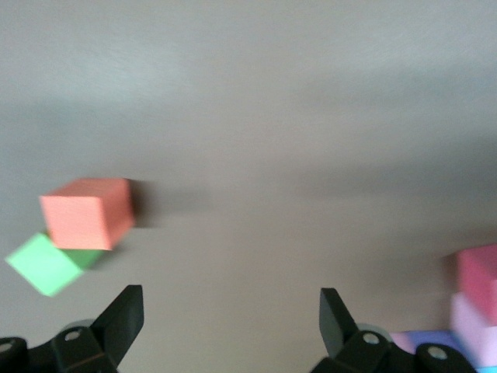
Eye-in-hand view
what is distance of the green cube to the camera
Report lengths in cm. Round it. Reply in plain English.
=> The green cube sits about 33cm away.
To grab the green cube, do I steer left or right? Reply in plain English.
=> Confirmed: left.
